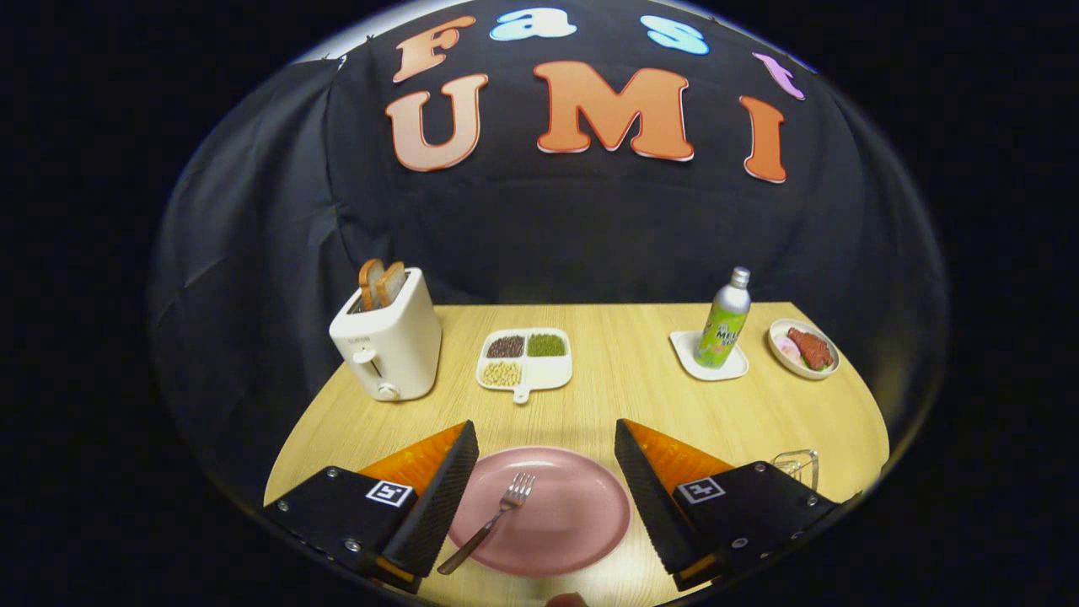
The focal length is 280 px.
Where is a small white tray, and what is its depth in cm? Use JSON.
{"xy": [544, 369], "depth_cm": 45.6}
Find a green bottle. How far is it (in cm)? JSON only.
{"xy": [728, 313], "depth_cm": 35.3}
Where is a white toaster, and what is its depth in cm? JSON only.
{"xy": [388, 338], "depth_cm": 32.8}
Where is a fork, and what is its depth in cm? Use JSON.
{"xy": [515, 496], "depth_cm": 25.4}
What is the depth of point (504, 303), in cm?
80.6
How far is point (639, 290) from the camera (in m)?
0.715
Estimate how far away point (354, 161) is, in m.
0.562
